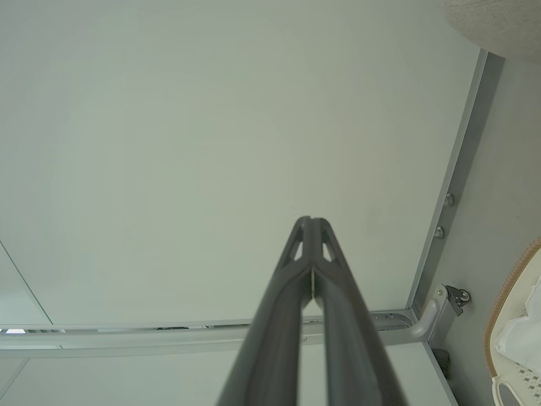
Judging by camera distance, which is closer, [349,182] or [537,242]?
[537,242]

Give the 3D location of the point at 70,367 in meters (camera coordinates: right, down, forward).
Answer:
(-0.547, 0.452, 0.798)

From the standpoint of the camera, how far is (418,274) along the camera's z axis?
0.811 meters

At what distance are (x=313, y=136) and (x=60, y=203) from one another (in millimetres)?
618

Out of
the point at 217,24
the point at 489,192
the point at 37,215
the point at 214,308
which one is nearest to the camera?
the point at 217,24

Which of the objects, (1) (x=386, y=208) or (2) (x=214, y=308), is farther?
(2) (x=214, y=308)

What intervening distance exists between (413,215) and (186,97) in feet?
2.042

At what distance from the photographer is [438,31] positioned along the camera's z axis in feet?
1.645

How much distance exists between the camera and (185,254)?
77.2 centimetres

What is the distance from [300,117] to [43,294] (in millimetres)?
874

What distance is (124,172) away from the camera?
660mm

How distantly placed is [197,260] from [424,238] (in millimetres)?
642

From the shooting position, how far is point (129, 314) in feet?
2.898

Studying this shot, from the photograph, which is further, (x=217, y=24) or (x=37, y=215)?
(x=37, y=215)

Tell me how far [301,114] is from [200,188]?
0.965 ft

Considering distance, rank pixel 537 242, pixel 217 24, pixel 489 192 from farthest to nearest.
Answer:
pixel 489 192, pixel 217 24, pixel 537 242

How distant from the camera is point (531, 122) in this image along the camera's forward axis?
1.535 ft

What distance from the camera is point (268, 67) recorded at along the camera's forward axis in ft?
1.818

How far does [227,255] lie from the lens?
0.774 meters

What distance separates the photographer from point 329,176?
0.662 metres

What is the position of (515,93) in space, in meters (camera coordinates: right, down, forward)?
(0.506, -0.227, 0.503)

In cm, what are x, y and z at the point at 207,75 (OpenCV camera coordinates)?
(-12.4, -25.4, 56.3)

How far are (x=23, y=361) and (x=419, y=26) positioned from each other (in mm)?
1296
